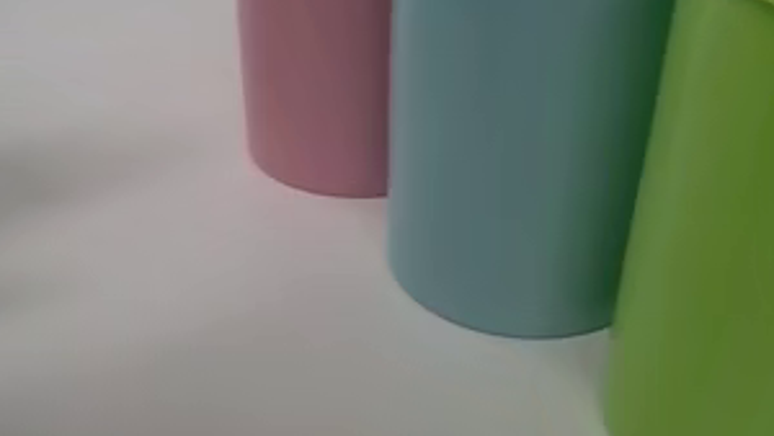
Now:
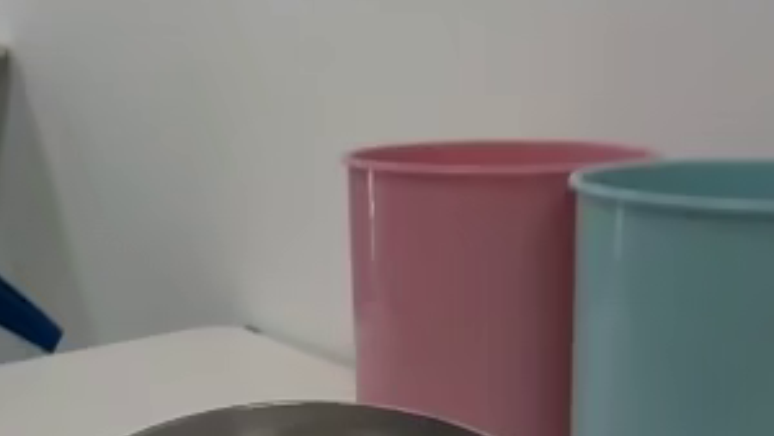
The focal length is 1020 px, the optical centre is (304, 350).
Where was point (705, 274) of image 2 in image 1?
out of view
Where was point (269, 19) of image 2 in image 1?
out of view
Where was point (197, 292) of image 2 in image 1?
out of view
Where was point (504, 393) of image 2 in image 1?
[348, 23]
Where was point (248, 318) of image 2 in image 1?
out of view
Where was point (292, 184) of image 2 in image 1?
out of view
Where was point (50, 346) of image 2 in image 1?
out of view
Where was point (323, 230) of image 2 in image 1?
out of view
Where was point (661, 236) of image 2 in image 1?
out of view
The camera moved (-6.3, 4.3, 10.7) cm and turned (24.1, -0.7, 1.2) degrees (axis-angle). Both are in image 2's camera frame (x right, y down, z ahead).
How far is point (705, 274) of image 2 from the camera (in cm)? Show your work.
Match in image 1: out of view, so can't triangulate
Estimated depth ≈ 34.0 cm
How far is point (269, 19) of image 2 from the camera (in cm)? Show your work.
Match in image 1: out of view, so can't triangulate
Estimated depth ≈ 95.3 cm
